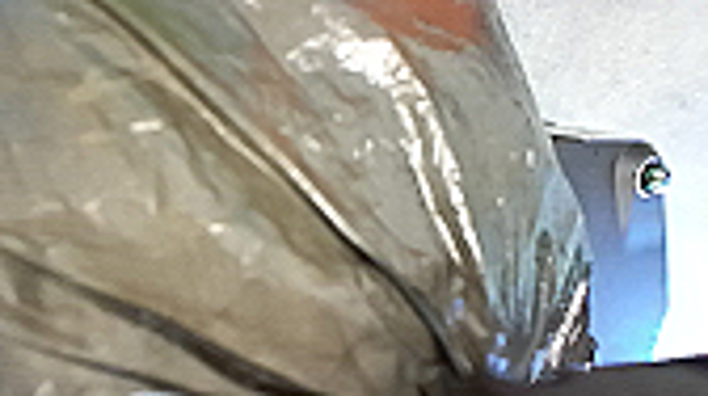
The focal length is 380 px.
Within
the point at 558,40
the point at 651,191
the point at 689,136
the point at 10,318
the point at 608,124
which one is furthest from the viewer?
the point at 689,136

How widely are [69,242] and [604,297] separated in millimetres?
600

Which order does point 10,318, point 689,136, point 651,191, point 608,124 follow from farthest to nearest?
point 689,136
point 608,124
point 651,191
point 10,318

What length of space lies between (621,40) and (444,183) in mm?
1029

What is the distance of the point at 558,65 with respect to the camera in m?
0.828

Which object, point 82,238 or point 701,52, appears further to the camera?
point 701,52

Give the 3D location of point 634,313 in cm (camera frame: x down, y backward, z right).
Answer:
(16.5, -54.3, 39.9)

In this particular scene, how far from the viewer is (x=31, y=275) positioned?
0.330 ft

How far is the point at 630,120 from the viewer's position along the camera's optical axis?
3.097ft

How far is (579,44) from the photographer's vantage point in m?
0.843

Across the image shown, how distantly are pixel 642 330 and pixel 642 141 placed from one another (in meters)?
0.272

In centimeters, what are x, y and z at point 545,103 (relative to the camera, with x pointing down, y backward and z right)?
(-20.6, -82.9, 41.6)

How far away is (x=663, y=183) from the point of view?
52.2cm

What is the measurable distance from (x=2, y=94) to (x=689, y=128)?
4.549ft

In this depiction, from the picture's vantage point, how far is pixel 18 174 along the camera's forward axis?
0.102 m

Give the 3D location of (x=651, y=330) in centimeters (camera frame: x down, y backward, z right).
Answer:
(19.4, -55.9, 43.5)

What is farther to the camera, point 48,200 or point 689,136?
point 689,136

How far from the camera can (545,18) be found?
2.609 feet

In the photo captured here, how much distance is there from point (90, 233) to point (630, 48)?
1.141 m

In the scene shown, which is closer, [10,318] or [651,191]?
[10,318]

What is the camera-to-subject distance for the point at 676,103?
1.002m

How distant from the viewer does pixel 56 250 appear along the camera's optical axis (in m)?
0.102

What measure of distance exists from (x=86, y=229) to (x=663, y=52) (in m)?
1.255
